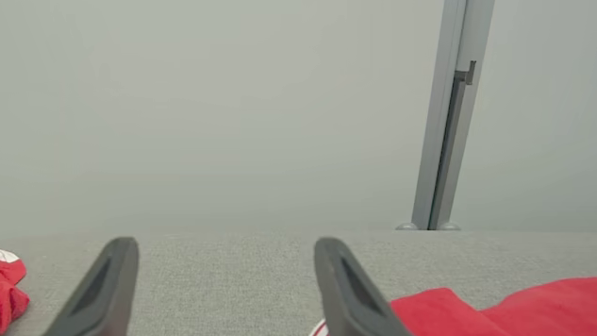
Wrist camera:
Question: How far does the camera sit from the surface at (251,50)? Round it.
Answer: Approx. 71 cm

Question: Is it the case that the surface at (24,46) lies farther from the camera than the surface at (277,258)? Yes or no?
Answer: Yes

Question: In the actual world, the surface at (578,169) is how far from the surface at (203,155)? Round it.
Answer: Approx. 61 cm

Question: Need depth of the surface at (578,169) from the camera. Round it.
Answer: Approx. 80 cm

Question: How far does the surface at (91,178) lie from the point of view of this shot? Round it.
Answer: Approx. 76 cm

Question: Tell me how far into the scene the surface at (203,155) sits, measured from the camera. Round it.
Answer: Approx. 76 cm

Question: camera to the surface at (55,158) distance pls
Round it.
Answer: Approx. 74 cm

